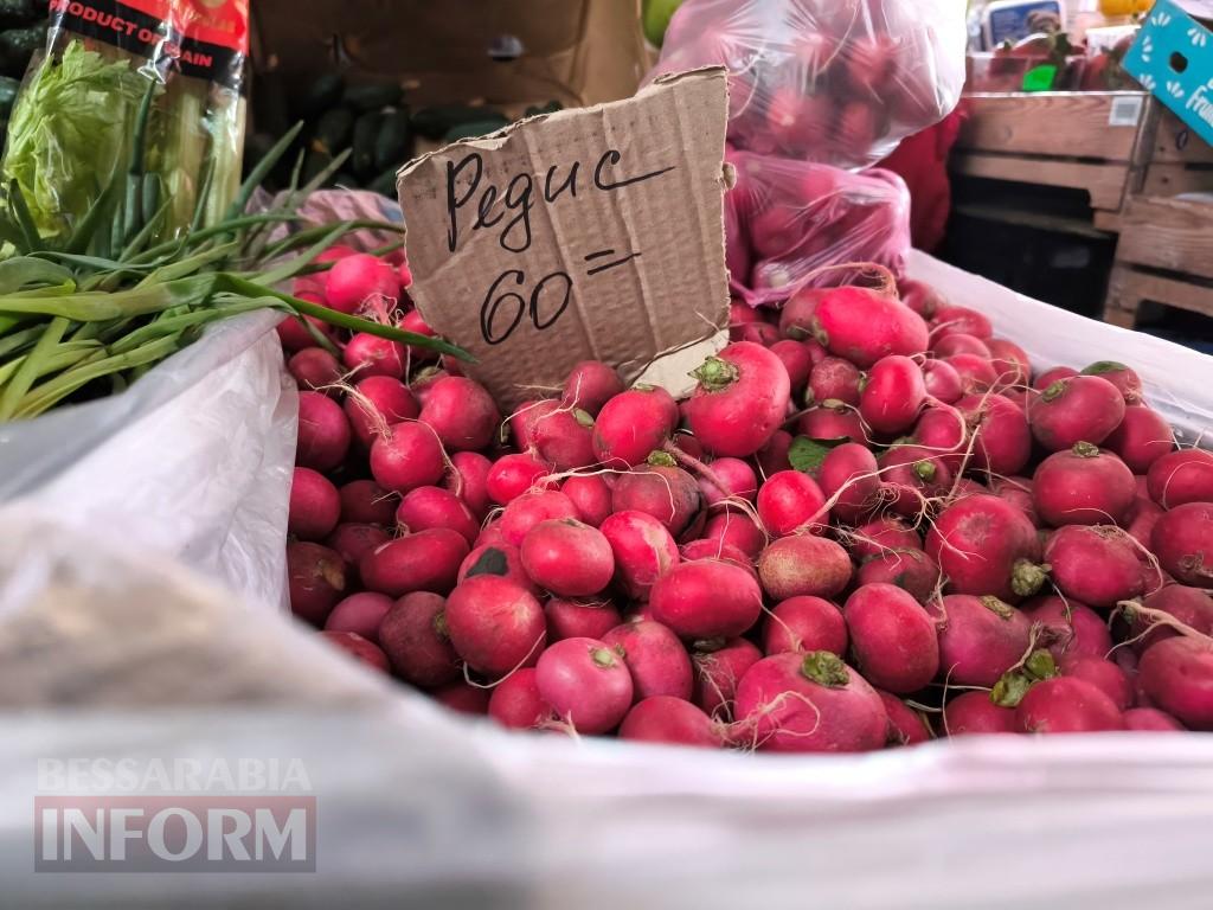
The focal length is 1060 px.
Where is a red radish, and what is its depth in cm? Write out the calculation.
Pixel: (808, 706)
Opposite edges: (737, 698), (887, 715)
Span in pixels = √((887 − 737)² + (715 − 698)²) = 151 px
True span ≈ 4.0 cm
Distance = focal length × true span / span in pixels = 1060 × 4.0 / 151 = 28.1 cm
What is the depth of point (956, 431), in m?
0.38
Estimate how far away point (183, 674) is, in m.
0.21
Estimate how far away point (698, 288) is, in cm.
41.1
